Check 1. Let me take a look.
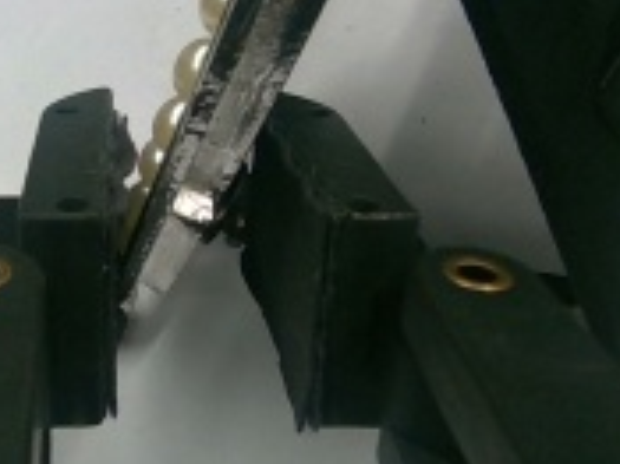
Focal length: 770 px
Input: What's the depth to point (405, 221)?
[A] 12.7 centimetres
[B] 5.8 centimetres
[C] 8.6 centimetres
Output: [C] 8.6 centimetres
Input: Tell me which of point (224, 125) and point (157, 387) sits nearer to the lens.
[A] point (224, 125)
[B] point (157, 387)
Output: [A] point (224, 125)
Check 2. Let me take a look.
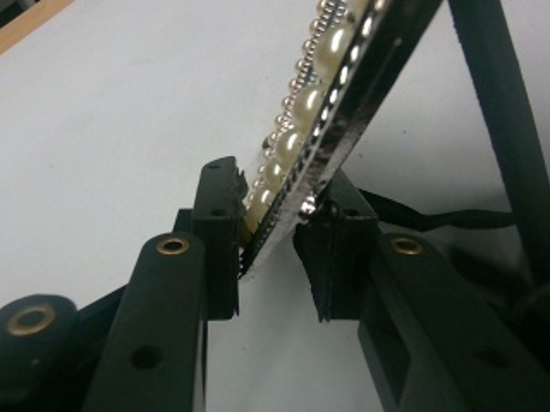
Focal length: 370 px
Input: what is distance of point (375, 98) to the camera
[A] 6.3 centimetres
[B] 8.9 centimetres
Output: [A] 6.3 centimetres
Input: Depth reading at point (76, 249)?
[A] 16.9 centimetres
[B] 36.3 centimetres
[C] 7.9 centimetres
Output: [A] 16.9 centimetres
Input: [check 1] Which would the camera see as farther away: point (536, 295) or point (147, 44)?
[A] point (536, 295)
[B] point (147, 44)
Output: [B] point (147, 44)
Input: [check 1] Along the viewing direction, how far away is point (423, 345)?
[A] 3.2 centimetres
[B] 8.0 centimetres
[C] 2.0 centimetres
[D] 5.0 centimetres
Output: [B] 8.0 centimetres
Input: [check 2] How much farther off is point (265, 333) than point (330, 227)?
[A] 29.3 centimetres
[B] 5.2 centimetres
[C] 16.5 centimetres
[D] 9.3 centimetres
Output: [B] 5.2 centimetres
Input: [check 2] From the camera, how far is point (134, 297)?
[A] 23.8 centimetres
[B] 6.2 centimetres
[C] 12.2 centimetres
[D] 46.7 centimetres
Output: [B] 6.2 centimetres
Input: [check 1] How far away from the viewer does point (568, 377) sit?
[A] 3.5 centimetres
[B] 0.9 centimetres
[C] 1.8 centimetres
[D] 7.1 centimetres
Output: [D] 7.1 centimetres
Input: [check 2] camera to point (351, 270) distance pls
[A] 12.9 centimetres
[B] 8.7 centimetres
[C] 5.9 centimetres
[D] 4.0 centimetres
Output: [B] 8.7 centimetres
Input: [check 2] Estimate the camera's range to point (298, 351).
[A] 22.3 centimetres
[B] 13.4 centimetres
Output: [B] 13.4 centimetres
